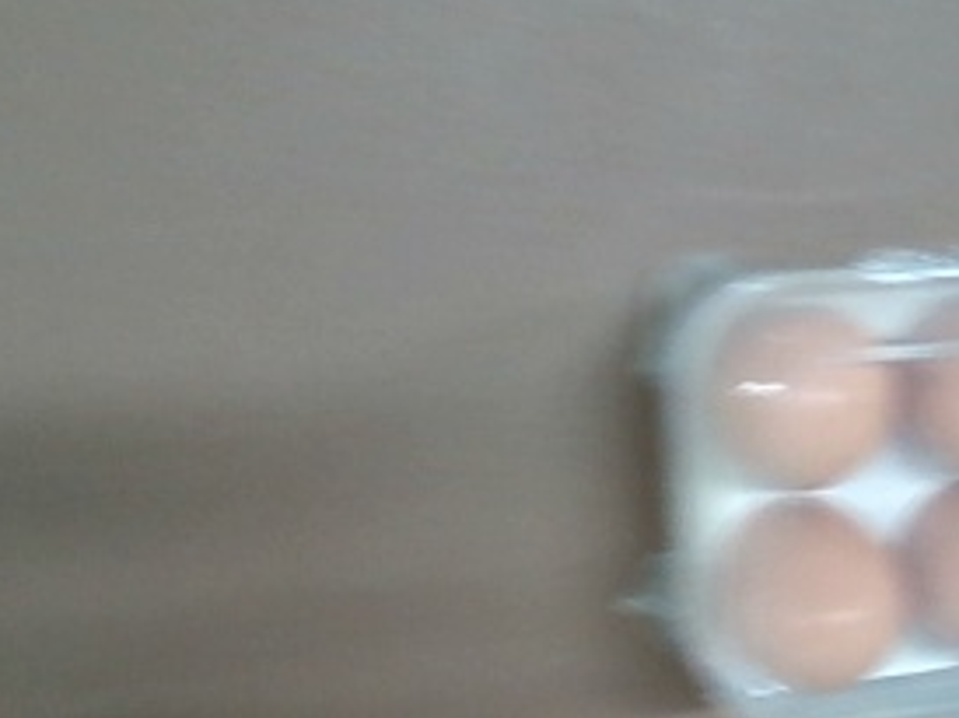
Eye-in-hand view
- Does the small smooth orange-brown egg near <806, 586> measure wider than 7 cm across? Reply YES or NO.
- NO.
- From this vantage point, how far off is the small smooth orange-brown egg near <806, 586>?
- 293 mm.
